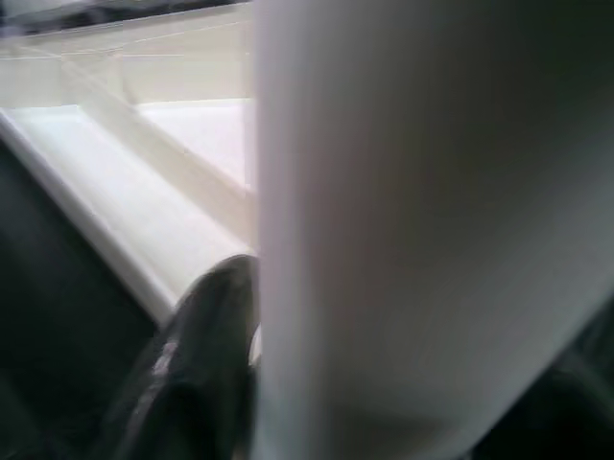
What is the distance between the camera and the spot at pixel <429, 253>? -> 7.0 cm, roughly.
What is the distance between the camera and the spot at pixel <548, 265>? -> 7.0 cm, roughly.
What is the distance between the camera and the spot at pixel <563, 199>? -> 6.2 cm, roughly.
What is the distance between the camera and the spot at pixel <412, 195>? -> 6.4 cm, roughly.
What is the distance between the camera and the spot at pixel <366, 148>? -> 6.7 cm, roughly.
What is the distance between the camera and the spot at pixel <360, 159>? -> 6.9 cm, roughly.
